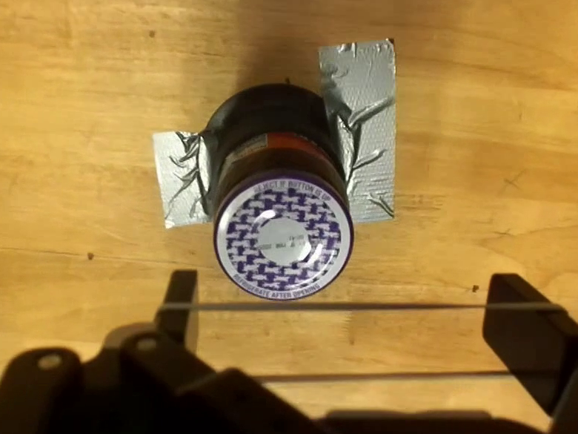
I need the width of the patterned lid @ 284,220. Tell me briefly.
The estimated width of the patterned lid @ 284,220 is 6.2 cm.
